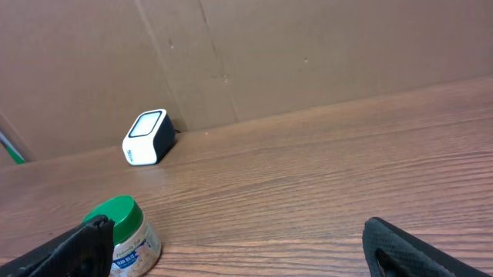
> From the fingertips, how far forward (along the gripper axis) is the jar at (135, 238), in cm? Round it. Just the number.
14
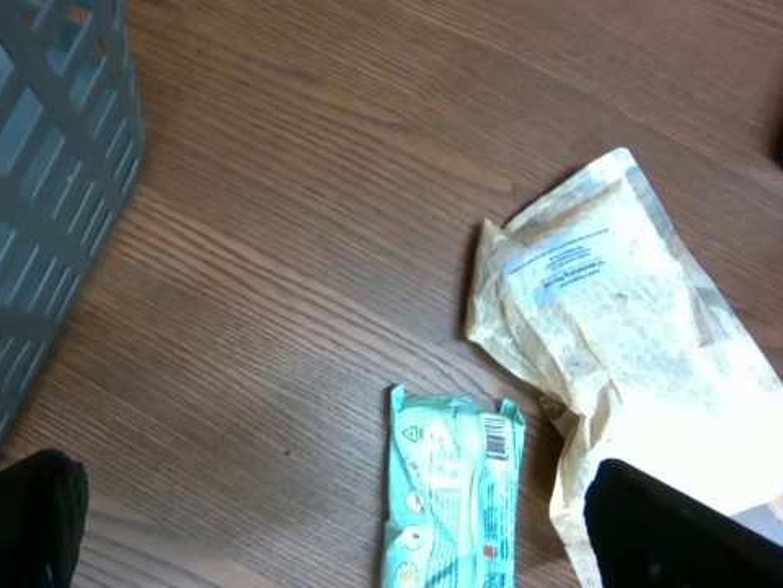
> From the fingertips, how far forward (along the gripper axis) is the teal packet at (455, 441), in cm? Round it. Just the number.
16
